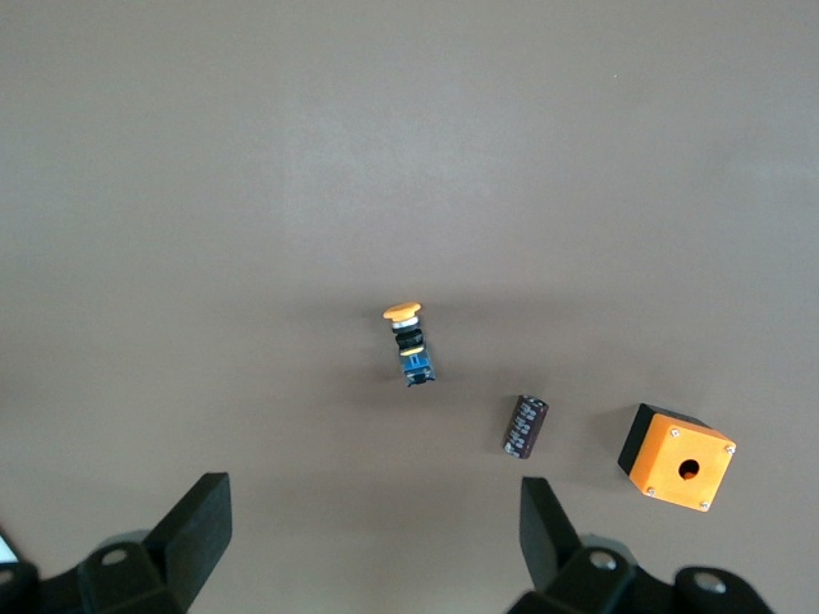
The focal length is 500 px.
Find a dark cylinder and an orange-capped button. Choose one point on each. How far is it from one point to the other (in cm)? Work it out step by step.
Dark cylinder: pixel (527, 425), depth ≈ 51.1 cm
Orange-capped button: pixel (410, 342), depth ≈ 49.4 cm
Difference across the image ≈ 15.0 cm
Depth difference = 51.1 − 49.4 = 1.7 cm
Total distance = √(difference across the image² + depth difference²) = √(15.0² + 1.7²) = 15.1 cm
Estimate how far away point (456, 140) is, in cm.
48.7
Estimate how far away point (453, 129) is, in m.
0.485
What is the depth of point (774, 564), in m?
0.574
